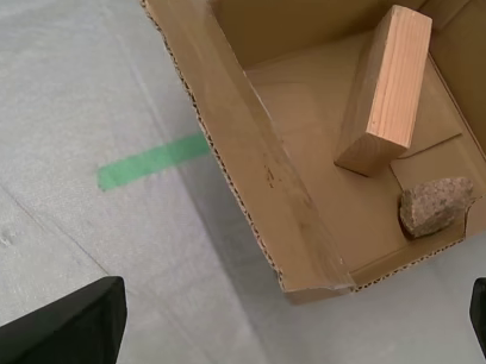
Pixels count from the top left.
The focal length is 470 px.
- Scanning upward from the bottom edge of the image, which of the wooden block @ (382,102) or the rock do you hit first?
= the rock
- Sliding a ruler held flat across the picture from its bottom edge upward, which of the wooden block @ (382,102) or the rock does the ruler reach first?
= the rock
